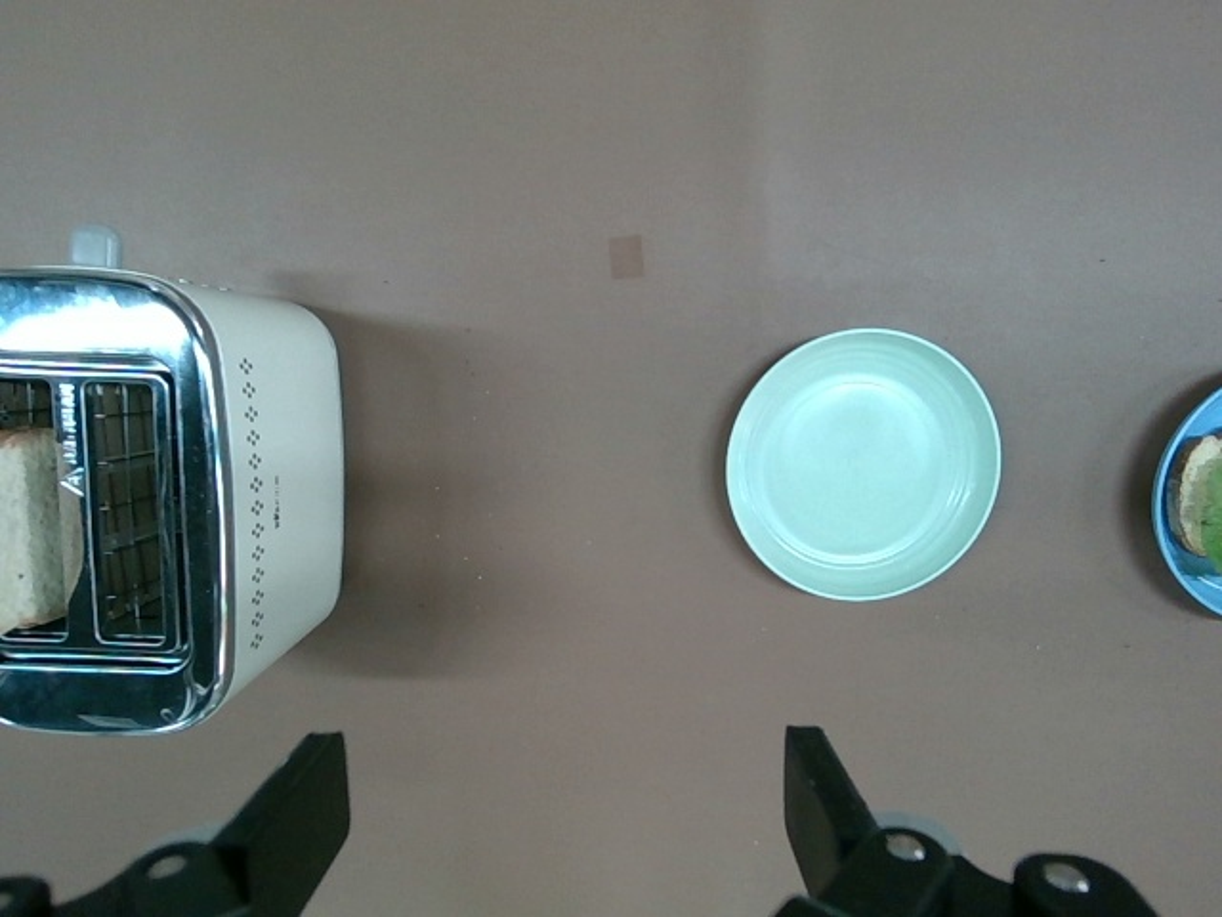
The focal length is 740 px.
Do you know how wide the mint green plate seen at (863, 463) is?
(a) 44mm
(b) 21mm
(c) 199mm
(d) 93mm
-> (c) 199mm
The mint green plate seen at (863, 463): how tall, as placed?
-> 16mm
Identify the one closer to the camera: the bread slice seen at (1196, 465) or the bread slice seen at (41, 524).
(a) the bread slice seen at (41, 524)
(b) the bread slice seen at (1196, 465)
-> (a) the bread slice seen at (41, 524)
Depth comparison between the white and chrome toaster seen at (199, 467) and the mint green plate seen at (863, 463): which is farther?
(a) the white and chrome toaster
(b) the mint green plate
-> (b) the mint green plate
